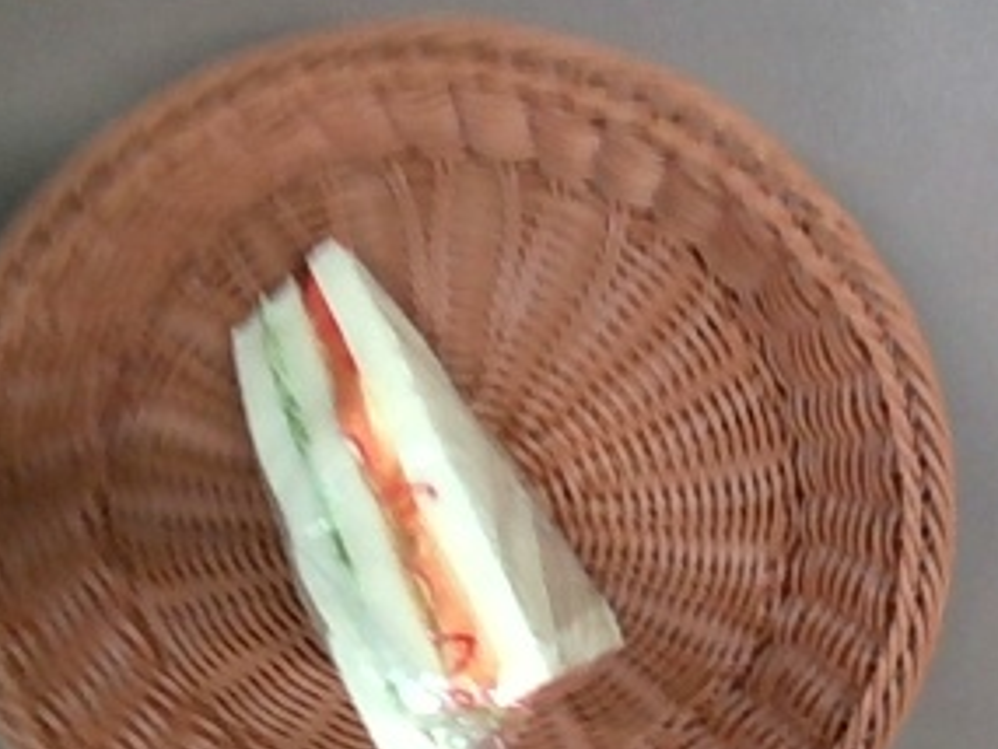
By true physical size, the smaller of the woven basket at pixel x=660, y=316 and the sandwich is the sandwich.
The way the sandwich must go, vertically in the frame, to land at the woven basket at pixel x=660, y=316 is up.
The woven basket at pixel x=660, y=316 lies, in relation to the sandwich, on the right side of it in the image.
